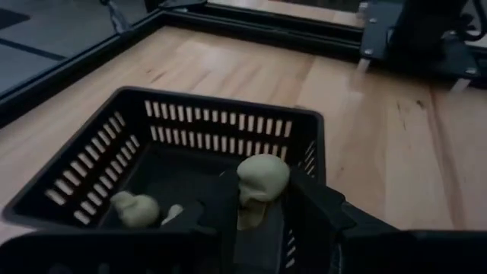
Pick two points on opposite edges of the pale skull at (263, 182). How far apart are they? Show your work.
Actual span ≈ 2.6 cm
Endpoints: (263, 154), (263, 217)
Span in pixels = 217 − 154 = 63 px
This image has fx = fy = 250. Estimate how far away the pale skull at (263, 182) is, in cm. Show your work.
Depth = focal length × actual span / span in pixels = 250 × 2.6 / 63 = 10.3 cm
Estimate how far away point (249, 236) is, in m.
0.163
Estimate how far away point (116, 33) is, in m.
0.339
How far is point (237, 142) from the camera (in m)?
0.199
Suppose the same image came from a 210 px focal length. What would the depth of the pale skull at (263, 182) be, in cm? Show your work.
Depth = focal length × actual span / span in pixels = 210 × 2.6 / 63 = 8.7 cm
